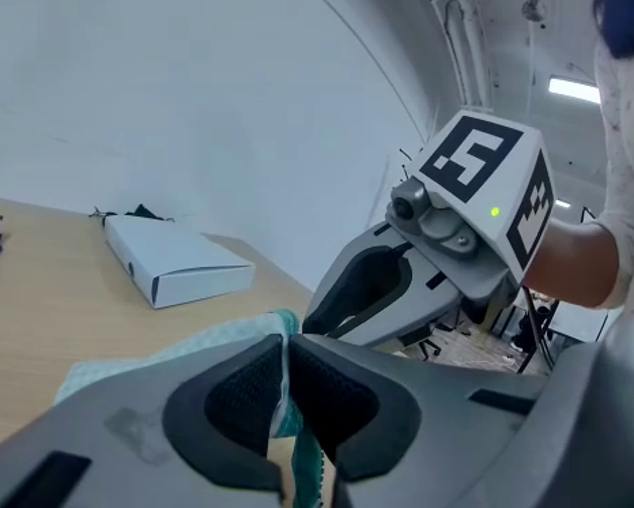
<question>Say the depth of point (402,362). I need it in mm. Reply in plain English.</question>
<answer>Along the camera's viewing axis, point (402,362) is 75 millimetres out.</answer>
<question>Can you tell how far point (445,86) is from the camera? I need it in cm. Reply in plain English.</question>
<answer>In camera coordinates, point (445,86) has a depth of 205.2 centimetres.</answer>
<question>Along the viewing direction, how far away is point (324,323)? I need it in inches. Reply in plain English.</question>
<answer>Point (324,323) appears at a camera distance of 6.1 inches.</answer>
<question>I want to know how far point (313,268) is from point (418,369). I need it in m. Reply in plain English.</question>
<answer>From point (313,268) to point (418,369) it is 1.294 metres.</answer>
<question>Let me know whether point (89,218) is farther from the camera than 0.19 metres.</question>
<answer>yes</answer>
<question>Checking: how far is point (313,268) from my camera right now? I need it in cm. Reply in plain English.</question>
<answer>From the lens, point (313,268) is about 136.1 centimetres away.</answer>
